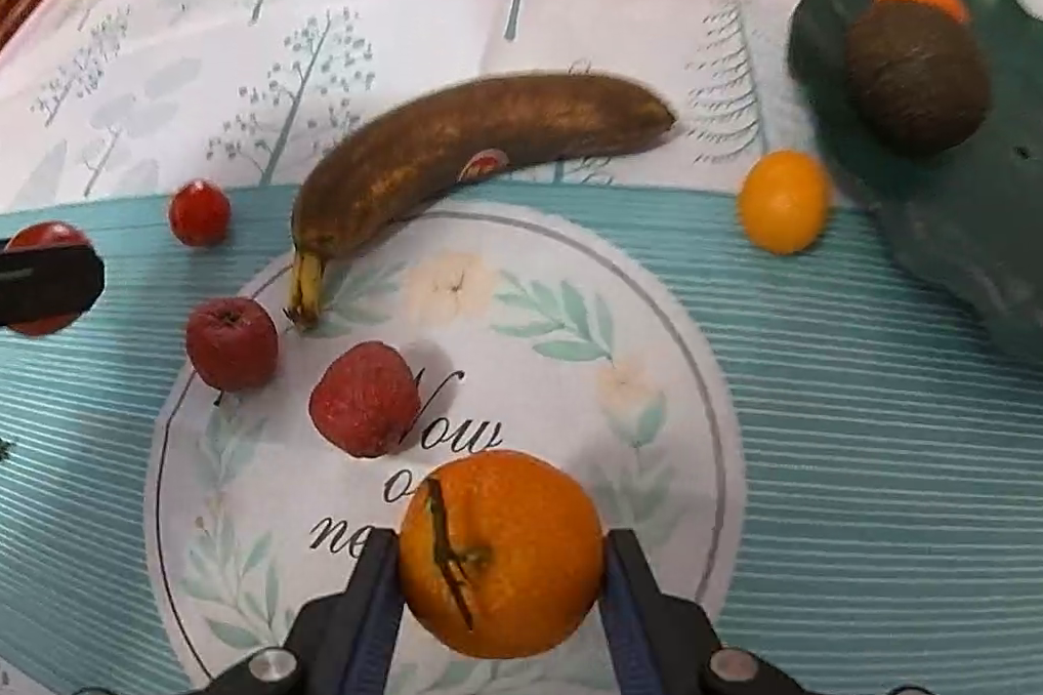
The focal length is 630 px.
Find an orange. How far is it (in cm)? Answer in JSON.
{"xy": [524, 530], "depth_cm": 10.7}
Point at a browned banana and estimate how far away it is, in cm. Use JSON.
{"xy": [466, 132], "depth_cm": 20.3}
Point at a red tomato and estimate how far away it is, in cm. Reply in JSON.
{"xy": [199, 211], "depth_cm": 22.5}
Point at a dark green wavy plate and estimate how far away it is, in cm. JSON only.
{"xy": [996, 220], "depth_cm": 18.1}
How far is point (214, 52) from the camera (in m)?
0.302
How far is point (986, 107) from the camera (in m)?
0.162
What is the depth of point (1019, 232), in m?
0.177
